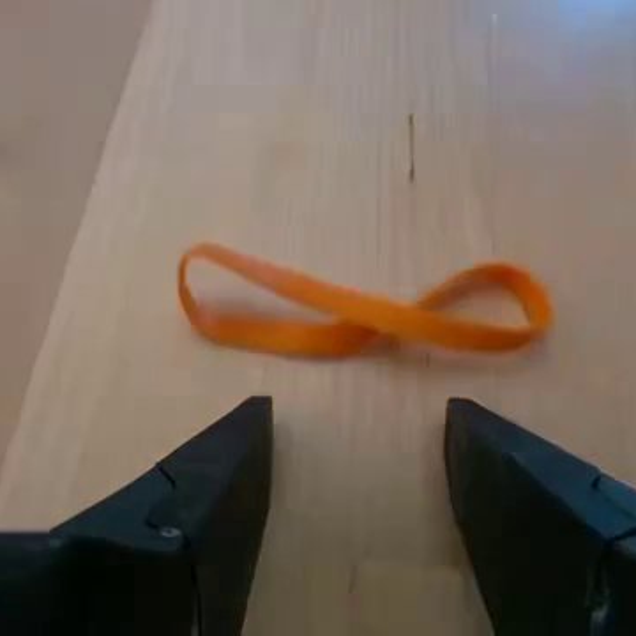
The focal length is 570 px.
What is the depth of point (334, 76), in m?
0.144
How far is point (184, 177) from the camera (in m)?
0.130
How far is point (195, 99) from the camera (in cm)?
14.0
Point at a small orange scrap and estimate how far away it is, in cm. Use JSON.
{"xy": [377, 317], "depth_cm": 11.1}
